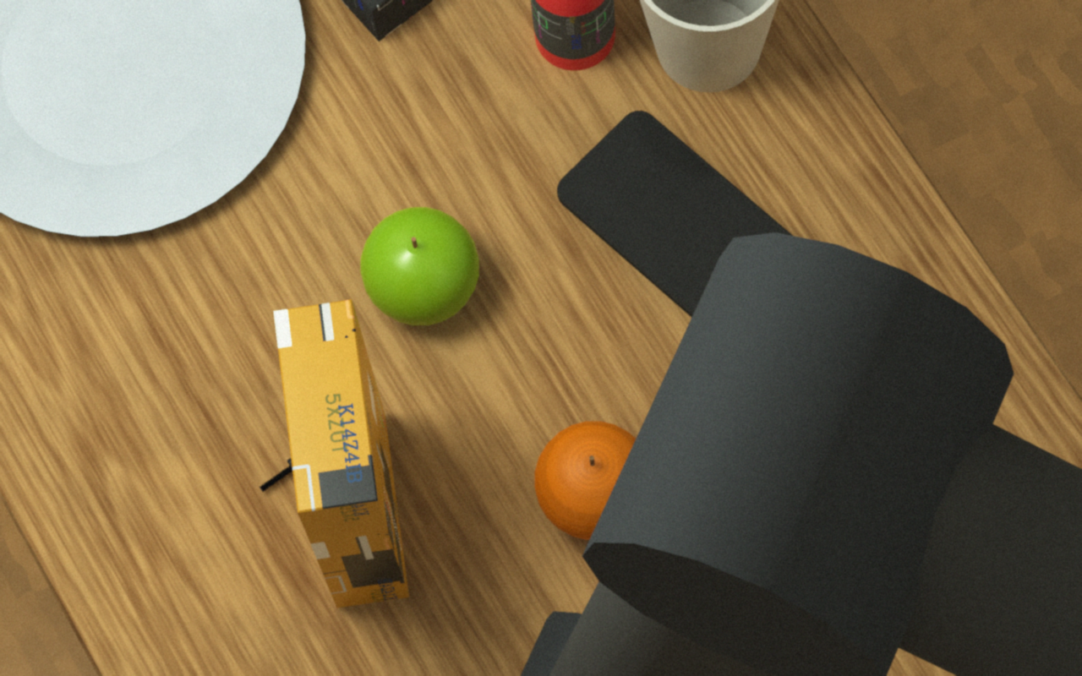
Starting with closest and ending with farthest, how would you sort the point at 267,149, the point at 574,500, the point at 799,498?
the point at 799,498 → the point at 574,500 → the point at 267,149

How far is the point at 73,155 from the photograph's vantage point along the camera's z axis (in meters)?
1.754

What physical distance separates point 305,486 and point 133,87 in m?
0.357

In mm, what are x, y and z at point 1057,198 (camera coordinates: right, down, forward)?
(421, -113, 2574)

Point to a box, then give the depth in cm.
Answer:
(341,453), 150.7 cm

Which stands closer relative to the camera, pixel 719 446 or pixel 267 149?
pixel 719 446

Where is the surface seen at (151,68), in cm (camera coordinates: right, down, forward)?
(-21.8, -15.1, 177.0)

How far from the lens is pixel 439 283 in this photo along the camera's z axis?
5.469 feet

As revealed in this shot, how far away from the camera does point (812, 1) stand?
264.5 cm

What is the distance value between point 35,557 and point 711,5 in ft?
1.582

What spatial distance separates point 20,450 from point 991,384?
884 mm

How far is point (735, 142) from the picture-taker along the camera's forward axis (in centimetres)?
174.2

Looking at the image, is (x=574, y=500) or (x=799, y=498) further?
(x=574, y=500)

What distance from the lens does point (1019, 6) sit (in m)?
2.635

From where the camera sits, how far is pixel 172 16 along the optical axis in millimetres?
1781

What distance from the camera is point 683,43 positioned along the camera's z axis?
1.679 m

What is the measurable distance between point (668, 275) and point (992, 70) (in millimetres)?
975

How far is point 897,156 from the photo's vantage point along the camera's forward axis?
5.692ft
